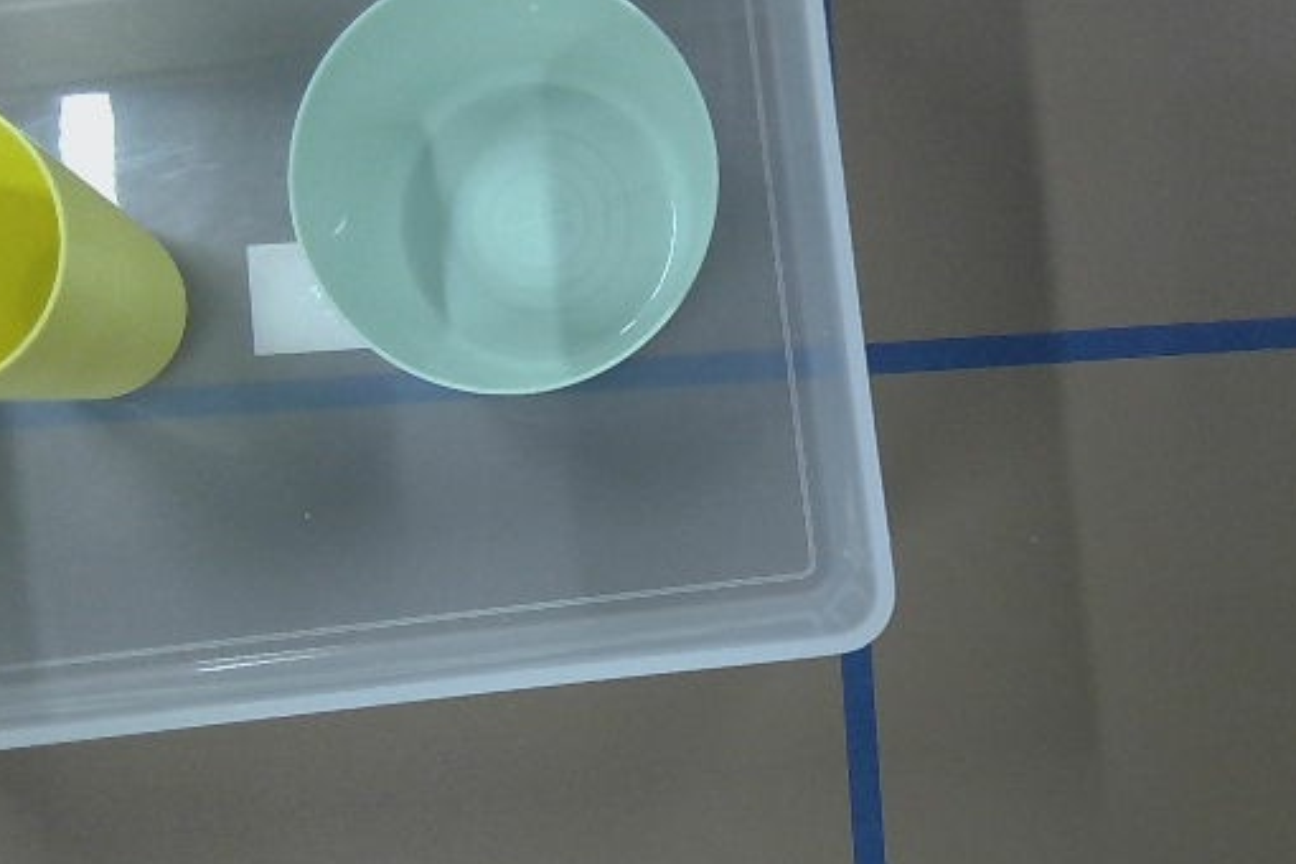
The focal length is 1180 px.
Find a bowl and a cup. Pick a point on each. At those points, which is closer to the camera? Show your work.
Bowl: pixel (501, 179), depth ≈ 37.3 cm
Cup: pixel (82, 290), depth ≈ 30.7 cm
Compare the depths: 30.7 < 37.3
Closer: cup
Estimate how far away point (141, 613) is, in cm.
37.6
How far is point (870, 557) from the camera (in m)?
0.288
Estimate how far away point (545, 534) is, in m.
0.377
